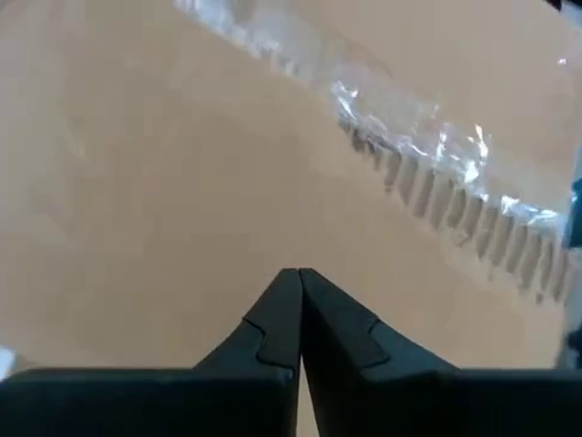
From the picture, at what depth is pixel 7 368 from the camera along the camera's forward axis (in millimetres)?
319

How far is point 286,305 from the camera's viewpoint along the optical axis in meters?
0.081

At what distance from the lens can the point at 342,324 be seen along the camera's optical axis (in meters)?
0.073

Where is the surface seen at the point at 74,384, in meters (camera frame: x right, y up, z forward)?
(-0.019, -0.015, 0.033)

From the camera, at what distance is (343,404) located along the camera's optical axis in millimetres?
66

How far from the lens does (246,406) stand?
3.5 centimetres

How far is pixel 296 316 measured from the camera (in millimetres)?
76

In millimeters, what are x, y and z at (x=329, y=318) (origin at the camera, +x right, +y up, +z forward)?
(7, -19, 75)

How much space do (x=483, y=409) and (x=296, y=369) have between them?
0.032m

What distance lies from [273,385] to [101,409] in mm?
16

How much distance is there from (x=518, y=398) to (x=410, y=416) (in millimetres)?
12

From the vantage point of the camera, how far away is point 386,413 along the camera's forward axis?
49mm

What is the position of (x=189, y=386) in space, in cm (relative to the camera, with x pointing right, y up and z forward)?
(-0.9, -1.5, 3.4)

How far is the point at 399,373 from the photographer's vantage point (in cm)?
5.6

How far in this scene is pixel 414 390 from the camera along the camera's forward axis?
0.140 feet
